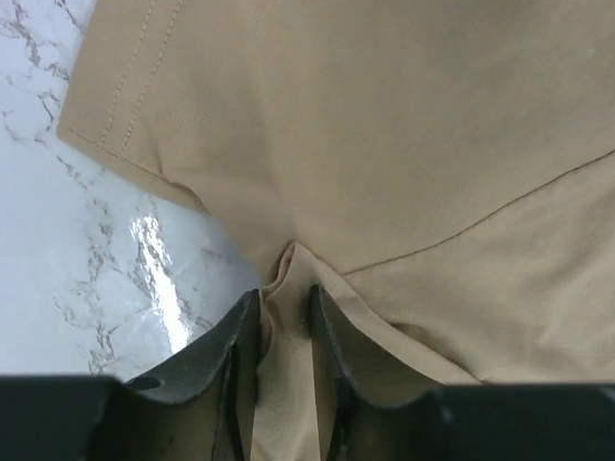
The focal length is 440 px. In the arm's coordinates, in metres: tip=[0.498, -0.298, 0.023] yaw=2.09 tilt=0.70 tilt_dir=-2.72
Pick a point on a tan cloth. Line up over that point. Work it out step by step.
Tan cloth: pixel (418, 139)
Spot straight below the gripper: (284, 301)
Error right in the picture: about 0.045 m
Error up in the picture: about 0.054 m
Picture right, in the arm's axes = (cos(yaw), sin(yaw)) = (cos(2.09), sin(2.09)) = (-0.496, 0.868)
Picture up, in the arm's axes = (-sin(yaw), cos(yaw)) = (-0.868, -0.496)
Move = error right * picture right + error up * picture up = 0.045 * (-0.496, 0.868) + 0.054 * (-0.868, -0.496) = (-0.069, 0.012) m
New position = tip + move = (0.498, -0.298) + (-0.069, 0.012) = (0.429, -0.286) m
Length of the move = sqrt((-0.069)^2 + 0.012^2) = 0.070 m
Lined up already (within 0.02 m)? 0.070 >= 0.02, so no
